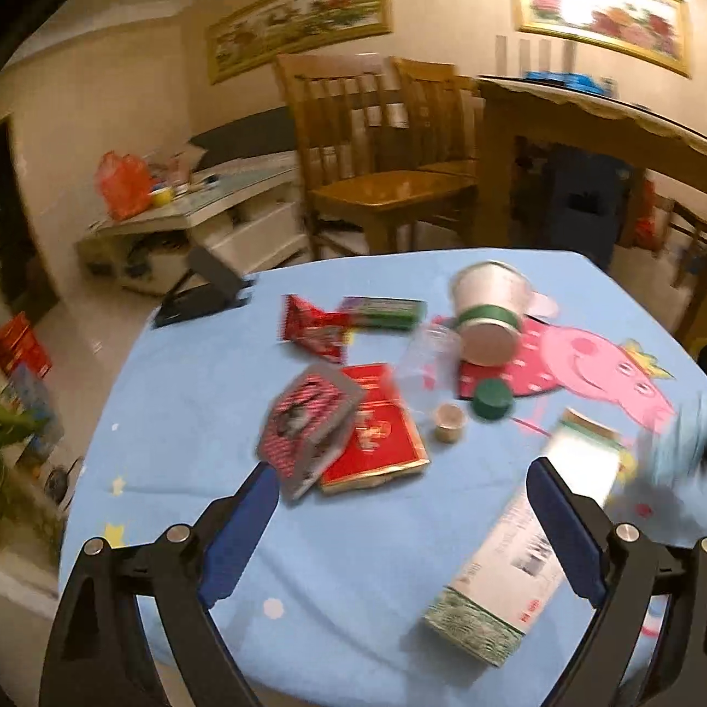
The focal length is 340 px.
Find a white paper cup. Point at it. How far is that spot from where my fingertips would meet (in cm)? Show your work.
Where the fingertips would meet: at (399, 462), depth ≈ 13.1 cm
White paper cup: at (491, 296), depth ≈ 25.1 cm
Ahead = object depth − fingertip depth = 25.1 − 13.1 = 12.0 cm
Right of the fingertips ≈ 7.1 cm
Down from the fingertips ≈ -9.6 cm
Straight-line distance = √(ahead² + right² + down²) = √(12.0² + 7.1² + (-9.6)²) = 16.9 cm
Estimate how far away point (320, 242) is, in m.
1.039
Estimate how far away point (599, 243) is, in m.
1.250
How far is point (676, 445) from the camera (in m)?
0.142
